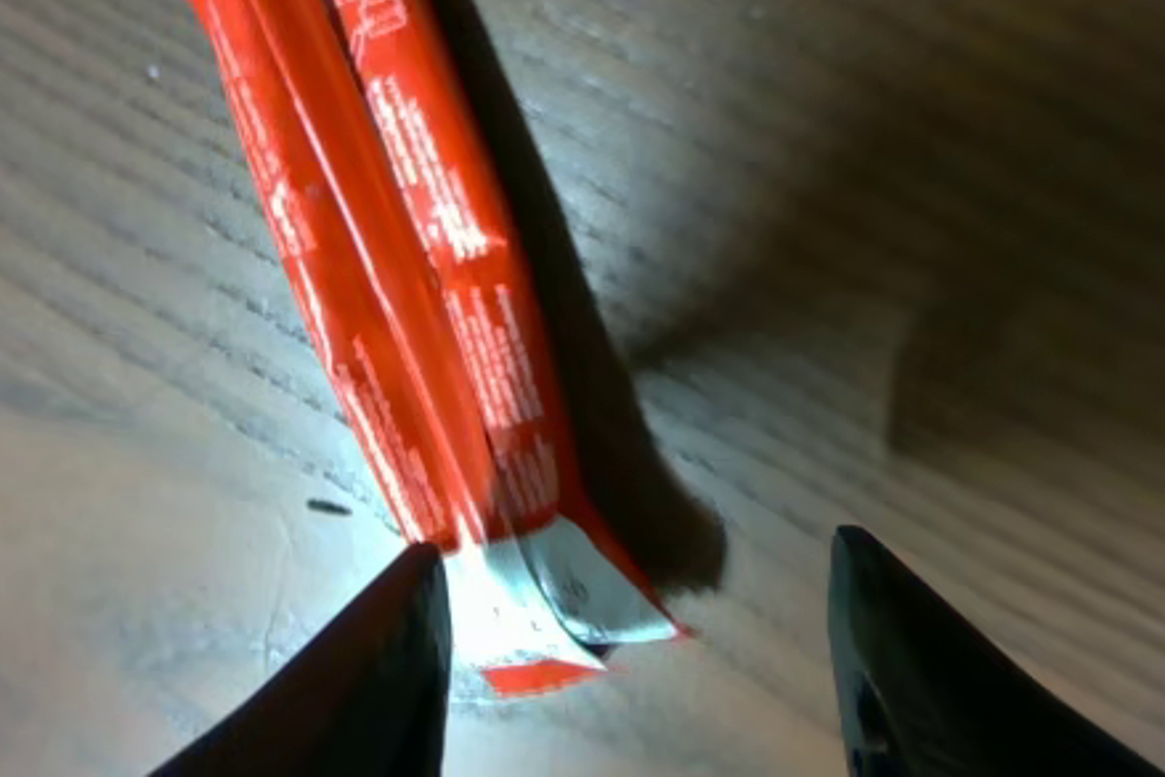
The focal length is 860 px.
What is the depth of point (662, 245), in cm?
10.7
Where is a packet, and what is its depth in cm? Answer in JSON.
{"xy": [359, 139], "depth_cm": 10.2}
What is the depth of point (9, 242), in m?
0.127
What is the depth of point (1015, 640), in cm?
11.6
